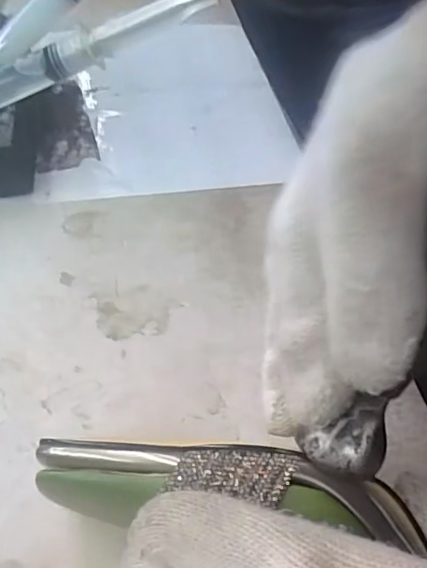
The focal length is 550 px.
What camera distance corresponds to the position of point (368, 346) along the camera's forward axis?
12.6 cm

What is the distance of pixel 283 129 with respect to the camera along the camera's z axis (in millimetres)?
374

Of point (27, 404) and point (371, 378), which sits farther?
point (27, 404)

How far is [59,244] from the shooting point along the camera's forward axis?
31.1 centimetres

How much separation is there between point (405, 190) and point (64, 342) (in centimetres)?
19.7

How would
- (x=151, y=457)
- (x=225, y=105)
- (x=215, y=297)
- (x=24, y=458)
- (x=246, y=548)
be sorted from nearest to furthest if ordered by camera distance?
1. (x=246, y=548)
2. (x=151, y=457)
3. (x=24, y=458)
4. (x=215, y=297)
5. (x=225, y=105)

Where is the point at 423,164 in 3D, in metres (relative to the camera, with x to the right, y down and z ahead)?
(0.045, -0.024, 0.120)

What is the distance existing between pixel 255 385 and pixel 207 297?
5.7 centimetres

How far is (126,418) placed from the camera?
24.6 cm

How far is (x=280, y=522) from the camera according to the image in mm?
127

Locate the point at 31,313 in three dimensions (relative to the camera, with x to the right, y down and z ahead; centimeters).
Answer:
(-9.3, 1.7, 28.4)

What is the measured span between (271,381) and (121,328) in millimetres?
123

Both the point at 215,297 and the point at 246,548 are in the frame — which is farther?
the point at 215,297

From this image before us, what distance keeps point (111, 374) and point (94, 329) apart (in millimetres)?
28

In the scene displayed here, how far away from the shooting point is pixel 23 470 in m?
0.230

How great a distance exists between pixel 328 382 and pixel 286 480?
0.033 m

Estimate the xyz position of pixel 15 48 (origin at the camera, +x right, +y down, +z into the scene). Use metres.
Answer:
(-0.111, -0.128, 0.337)

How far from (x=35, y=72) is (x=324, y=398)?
0.826 feet

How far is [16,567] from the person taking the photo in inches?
8.05

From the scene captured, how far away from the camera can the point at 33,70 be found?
313 millimetres

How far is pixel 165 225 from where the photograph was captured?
31.8cm

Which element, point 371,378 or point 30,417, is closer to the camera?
point 371,378

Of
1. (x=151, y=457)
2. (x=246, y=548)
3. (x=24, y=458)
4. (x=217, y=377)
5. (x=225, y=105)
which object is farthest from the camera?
(x=225, y=105)
